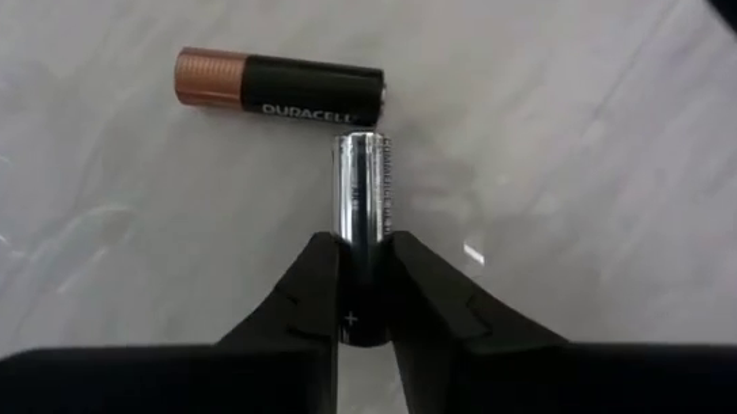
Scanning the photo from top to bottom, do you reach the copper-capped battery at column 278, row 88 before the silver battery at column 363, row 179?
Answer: yes
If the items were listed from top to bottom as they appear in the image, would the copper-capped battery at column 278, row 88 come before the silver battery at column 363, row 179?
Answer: yes
